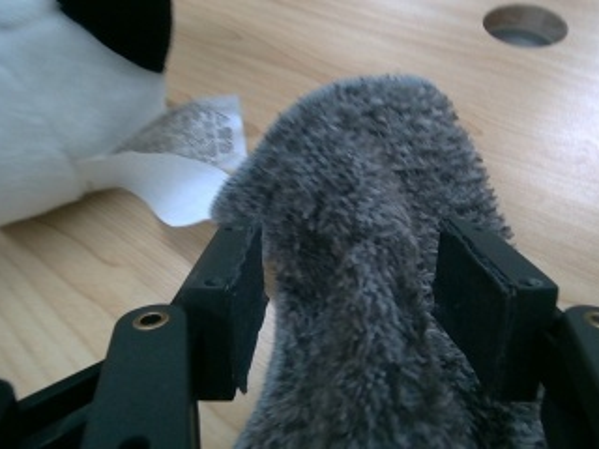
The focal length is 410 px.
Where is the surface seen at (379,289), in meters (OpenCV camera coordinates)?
(0.016, 0.013, 0.081)

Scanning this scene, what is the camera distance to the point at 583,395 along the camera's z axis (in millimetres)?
53

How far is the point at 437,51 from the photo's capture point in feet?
0.780

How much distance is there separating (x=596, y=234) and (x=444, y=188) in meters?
0.086

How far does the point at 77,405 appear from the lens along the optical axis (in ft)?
0.211

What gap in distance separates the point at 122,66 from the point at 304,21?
145 mm

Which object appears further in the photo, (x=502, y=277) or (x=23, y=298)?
(x=23, y=298)

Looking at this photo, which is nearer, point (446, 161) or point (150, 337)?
point (150, 337)

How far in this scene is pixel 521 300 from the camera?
0.213ft

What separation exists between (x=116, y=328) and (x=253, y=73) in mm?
206

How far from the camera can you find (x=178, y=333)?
6.4cm

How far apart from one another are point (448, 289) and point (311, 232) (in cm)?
4.4

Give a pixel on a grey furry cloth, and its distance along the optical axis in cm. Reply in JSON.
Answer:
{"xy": [362, 169], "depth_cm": 12.3}

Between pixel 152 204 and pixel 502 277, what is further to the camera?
pixel 152 204

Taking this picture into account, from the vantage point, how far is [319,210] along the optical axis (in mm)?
122

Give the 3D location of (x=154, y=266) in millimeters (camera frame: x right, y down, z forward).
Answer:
(-61, 18, 174)

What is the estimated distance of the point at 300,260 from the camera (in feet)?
0.390

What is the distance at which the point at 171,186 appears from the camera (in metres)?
0.180
